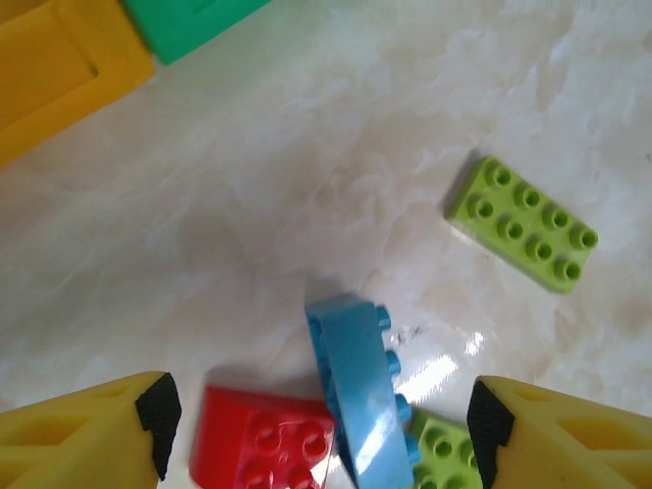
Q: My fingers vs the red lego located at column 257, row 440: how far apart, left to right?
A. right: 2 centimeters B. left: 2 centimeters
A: B.
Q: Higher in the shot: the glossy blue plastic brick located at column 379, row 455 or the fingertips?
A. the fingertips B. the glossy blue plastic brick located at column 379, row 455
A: A.
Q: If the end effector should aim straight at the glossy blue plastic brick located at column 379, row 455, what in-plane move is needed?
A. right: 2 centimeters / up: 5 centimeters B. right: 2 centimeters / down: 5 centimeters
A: B.
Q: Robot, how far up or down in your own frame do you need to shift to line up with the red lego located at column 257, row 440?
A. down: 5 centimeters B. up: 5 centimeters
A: A.
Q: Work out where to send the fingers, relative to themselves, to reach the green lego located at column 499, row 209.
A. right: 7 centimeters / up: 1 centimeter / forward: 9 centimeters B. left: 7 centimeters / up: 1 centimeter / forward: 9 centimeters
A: A.
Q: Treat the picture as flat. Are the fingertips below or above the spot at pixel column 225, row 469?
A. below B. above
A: B.
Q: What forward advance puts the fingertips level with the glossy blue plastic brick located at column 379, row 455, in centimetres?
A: 2 centimeters.
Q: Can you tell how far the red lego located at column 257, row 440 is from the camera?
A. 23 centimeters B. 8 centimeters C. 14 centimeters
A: C.
